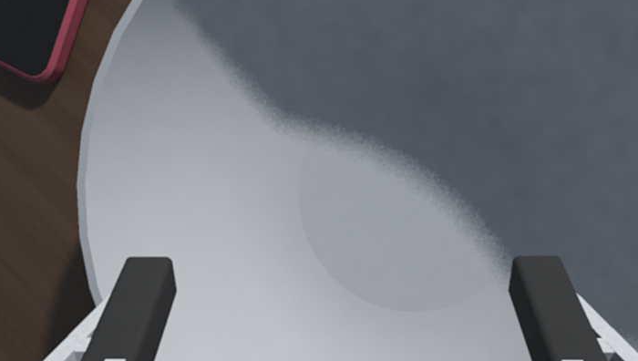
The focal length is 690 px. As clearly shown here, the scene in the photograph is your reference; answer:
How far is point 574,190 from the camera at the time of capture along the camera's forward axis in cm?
19.8

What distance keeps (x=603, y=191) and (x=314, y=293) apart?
0.311 ft

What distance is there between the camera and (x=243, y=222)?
23.2cm

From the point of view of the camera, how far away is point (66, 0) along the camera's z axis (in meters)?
0.257

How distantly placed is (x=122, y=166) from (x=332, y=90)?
7.0cm

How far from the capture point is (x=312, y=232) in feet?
0.752

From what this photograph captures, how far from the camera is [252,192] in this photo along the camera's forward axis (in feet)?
0.764

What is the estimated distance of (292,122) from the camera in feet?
0.754

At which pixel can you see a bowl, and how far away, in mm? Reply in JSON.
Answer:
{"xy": [401, 180], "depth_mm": 218}

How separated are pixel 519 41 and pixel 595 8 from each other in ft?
0.083

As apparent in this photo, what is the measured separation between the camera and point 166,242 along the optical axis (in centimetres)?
22.3

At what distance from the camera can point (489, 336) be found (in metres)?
0.207

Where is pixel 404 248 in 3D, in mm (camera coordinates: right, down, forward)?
(27, 21, 218)

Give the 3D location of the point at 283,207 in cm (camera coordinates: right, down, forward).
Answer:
(-1.2, 0.9, 23.2)

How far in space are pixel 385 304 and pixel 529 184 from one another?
0.192 feet
